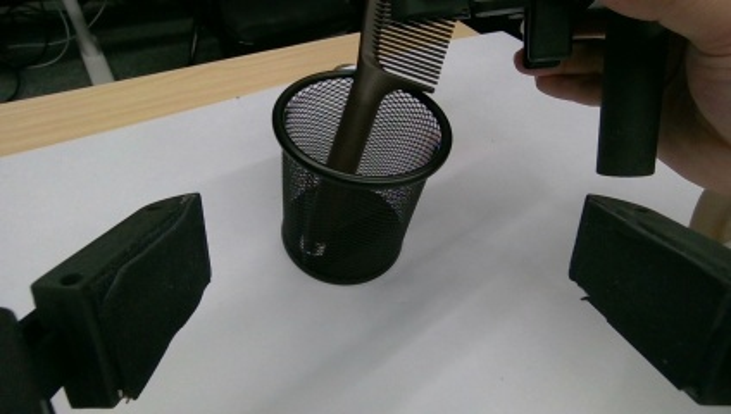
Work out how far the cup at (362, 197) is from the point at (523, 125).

27.3 cm.

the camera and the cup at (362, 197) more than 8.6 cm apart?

Yep.

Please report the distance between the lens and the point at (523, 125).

38.1 cm.

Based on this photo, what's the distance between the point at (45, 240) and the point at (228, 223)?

10.7 cm.

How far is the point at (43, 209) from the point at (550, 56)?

31.2 cm.

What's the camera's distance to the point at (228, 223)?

25.5 cm.

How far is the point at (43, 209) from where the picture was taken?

24.1 cm.

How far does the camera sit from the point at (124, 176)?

26.8 cm.

